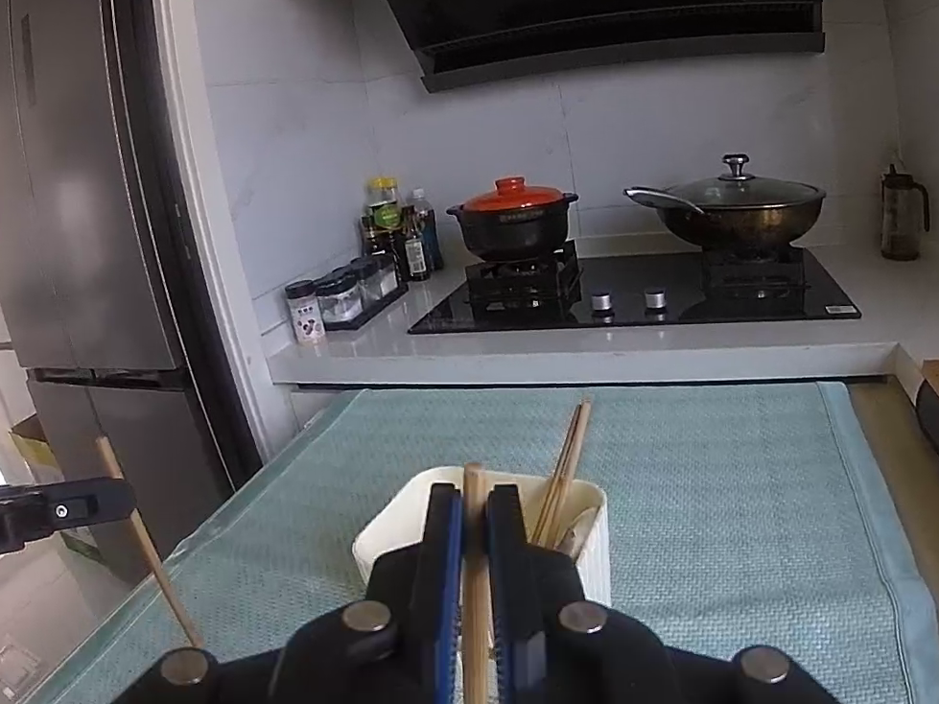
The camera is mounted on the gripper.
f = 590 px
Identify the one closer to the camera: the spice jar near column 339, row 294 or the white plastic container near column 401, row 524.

The white plastic container.

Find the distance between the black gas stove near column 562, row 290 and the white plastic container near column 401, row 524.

Approximately 70.8 centimeters.

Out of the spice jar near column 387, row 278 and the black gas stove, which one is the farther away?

The spice jar.

